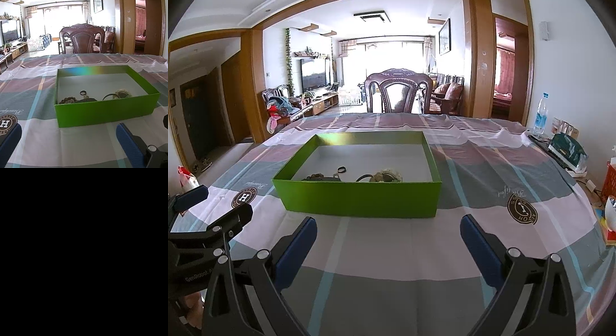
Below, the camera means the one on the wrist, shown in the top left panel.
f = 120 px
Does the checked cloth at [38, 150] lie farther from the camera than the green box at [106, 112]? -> no
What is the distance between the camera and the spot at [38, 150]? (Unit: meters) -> about 0.204 m
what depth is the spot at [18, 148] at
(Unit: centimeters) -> about 19.9 cm
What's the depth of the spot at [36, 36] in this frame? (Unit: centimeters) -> about 502.5 cm
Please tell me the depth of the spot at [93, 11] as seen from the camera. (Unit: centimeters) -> about 453.5 cm
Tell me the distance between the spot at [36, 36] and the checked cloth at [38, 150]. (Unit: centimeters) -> about 583.2 cm
